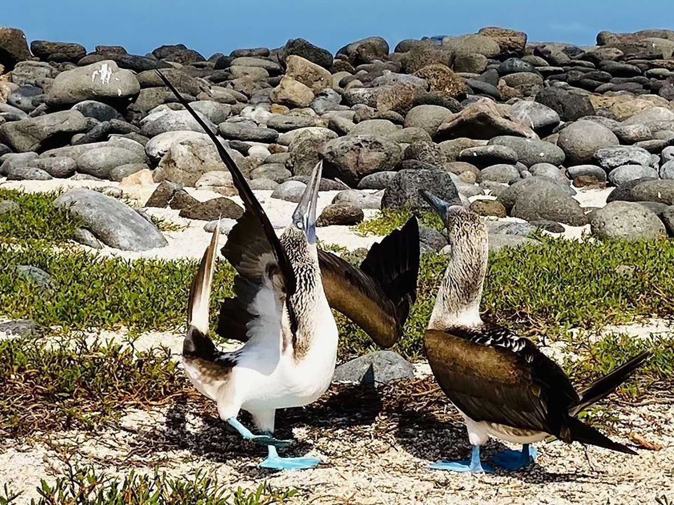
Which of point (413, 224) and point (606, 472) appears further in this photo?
point (413, 224)

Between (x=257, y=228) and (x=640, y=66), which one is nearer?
(x=257, y=228)

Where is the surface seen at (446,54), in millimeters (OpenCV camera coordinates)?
(3139, -5663, 28604)

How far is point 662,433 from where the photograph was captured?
4551 mm

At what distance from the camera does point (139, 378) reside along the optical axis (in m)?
4.94

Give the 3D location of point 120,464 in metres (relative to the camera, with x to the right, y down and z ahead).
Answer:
(-0.88, 0.87, 4.06)

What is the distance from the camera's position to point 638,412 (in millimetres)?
4835

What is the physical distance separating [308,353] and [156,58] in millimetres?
30027

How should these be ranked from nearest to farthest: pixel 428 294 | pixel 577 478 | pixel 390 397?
pixel 577 478, pixel 390 397, pixel 428 294

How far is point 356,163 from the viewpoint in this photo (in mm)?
13722

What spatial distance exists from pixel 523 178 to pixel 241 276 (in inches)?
400

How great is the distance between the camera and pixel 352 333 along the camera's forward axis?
6.02 m

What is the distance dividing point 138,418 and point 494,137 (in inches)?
507

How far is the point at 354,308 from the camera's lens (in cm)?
448

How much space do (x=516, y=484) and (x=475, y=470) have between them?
0.17 m

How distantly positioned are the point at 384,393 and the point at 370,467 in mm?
977

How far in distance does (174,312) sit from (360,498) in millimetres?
2894

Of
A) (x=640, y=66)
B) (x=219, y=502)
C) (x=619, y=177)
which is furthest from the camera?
(x=640, y=66)

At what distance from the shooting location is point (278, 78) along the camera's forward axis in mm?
27390

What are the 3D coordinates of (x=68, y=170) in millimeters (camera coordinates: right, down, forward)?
(-3804, -1160, 14080)

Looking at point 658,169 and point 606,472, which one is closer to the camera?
point 606,472

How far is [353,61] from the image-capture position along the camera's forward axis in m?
31.1

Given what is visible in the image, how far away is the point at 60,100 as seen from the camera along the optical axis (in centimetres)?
1883
